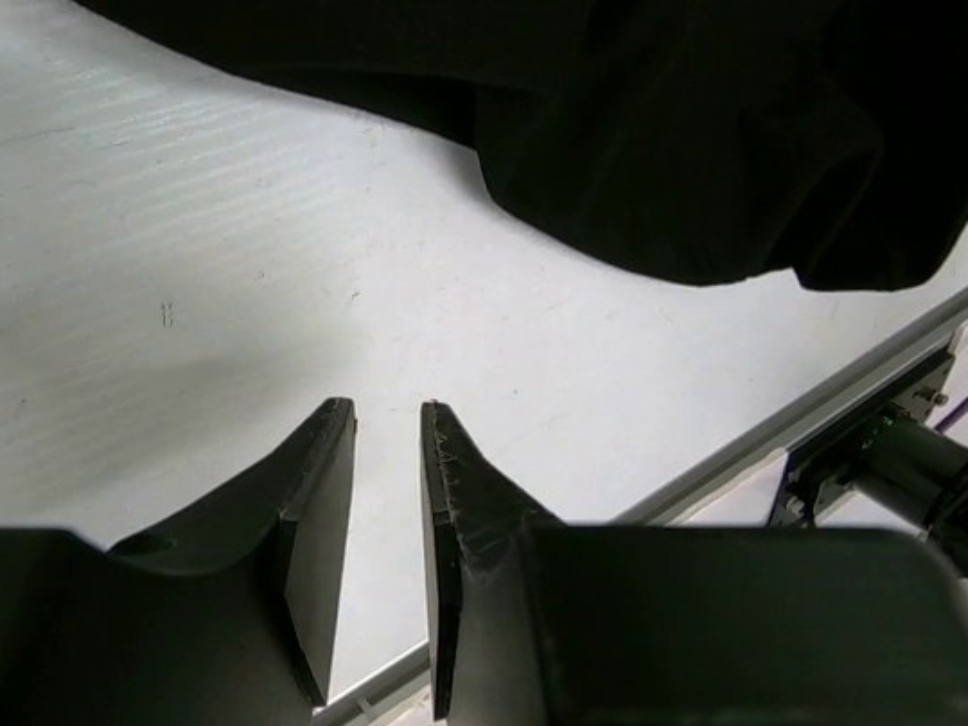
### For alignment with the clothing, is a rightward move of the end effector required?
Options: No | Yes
Yes

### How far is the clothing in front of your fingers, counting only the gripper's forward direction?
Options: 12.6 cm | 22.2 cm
12.6 cm

